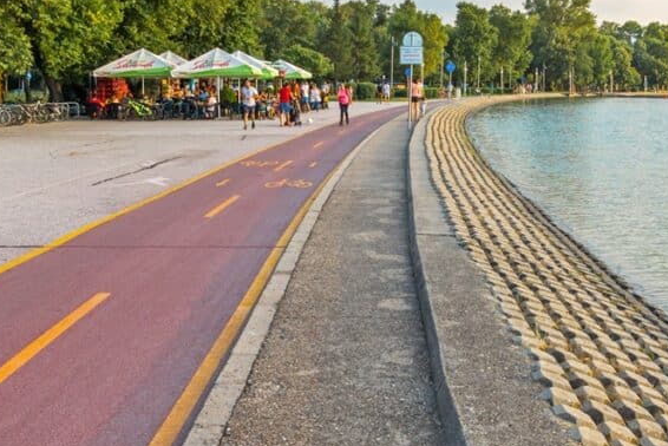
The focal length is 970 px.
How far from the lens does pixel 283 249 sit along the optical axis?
12470 mm

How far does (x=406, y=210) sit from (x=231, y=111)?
37.3 metres

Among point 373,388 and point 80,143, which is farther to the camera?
point 80,143

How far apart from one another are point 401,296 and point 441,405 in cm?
337

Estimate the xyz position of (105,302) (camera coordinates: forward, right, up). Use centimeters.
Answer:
(953, -220, -78)

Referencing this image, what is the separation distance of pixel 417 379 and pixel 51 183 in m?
14.5

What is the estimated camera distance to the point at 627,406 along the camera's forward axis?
7.20m

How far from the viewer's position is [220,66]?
140 feet

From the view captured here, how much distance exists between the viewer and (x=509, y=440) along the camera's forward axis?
550 cm

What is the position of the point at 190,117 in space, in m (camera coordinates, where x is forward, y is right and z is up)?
(48.42, -6.96, 5.13)

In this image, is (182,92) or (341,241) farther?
(182,92)

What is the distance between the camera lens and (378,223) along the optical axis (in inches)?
572

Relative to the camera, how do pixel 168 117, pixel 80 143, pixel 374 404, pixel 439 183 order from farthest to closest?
pixel 168 117 > pixel 80 143 > pixel 439 183 > pixel 374 404

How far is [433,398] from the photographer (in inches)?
258

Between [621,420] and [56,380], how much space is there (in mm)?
4079

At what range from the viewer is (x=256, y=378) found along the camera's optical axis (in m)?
6.94

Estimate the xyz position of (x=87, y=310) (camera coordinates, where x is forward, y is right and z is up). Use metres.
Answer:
(9.20, -2.28, -0.83)

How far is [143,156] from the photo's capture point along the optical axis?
86.9ft

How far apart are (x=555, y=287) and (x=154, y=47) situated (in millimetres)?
46551

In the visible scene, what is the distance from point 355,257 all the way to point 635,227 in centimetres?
1217

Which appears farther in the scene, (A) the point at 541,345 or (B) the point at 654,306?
(B) the point at 654,306

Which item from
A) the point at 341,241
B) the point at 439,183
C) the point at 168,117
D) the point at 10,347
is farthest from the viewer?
the point at 168,117

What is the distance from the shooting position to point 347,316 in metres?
8.76
